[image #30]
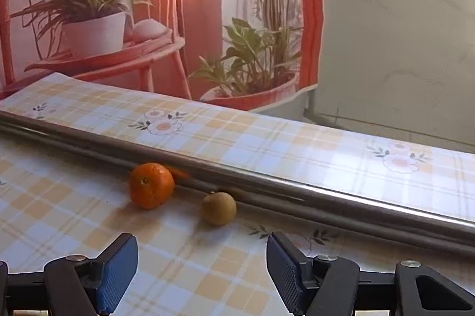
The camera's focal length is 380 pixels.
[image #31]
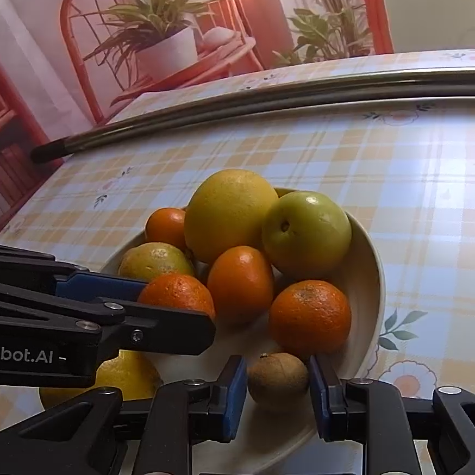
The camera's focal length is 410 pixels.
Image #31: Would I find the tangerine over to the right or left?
Right.
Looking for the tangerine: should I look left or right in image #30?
Left.
